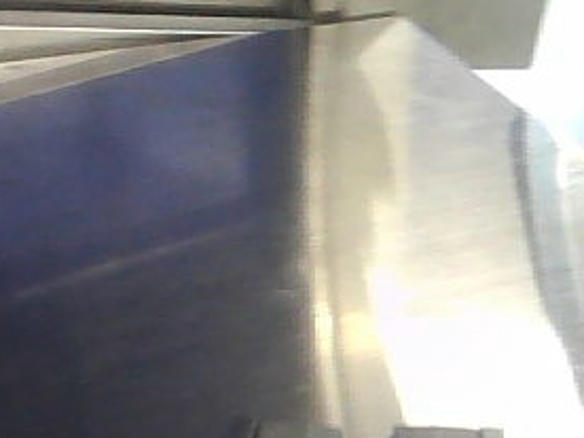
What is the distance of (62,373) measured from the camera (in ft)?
1.086

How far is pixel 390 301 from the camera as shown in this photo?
368 mm

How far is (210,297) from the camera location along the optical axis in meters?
0.374

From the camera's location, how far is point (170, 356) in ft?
1.119

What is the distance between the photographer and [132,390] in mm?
324

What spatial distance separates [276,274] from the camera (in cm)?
38.7

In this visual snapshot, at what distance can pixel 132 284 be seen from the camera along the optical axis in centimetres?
38.0

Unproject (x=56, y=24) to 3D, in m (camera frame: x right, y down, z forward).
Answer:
(-0.138, -0.114, 0.628)

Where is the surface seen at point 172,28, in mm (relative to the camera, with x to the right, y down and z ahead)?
(-73, -117, 650)

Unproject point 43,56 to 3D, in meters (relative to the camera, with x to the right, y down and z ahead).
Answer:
(-0.145, -0.095, 0.623)

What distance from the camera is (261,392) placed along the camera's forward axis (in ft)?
1.063

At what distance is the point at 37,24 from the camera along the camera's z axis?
62.4 cm
